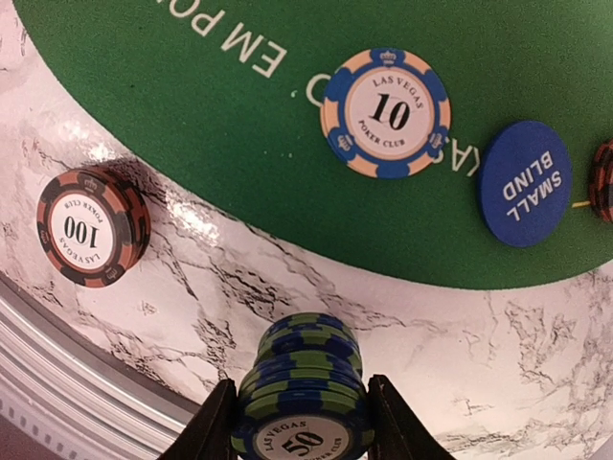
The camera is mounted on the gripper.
**Question:** Depth ordering question: point x=482, y=406 in front of point x=197, y=40 relative to the camera?
A. No
B. Yes
**Answer:** A. No

**Question:** Is it more than 0.04 m from the camera to point x=110, y=128?
A. No
B. Yes
**Answer:** B. Yes

**Question:** Is point x=139, y=242 nearer than 0.04 m to the camera or not?
A. No
B. Yes
**Answer:** A. No

**Question:** Give me the depth of point x=338, y=432.
A. 0.176 m
B. 0.269 m
C. 0.075 m
D. 0.115 m
**Answer:** C. 0.075 m

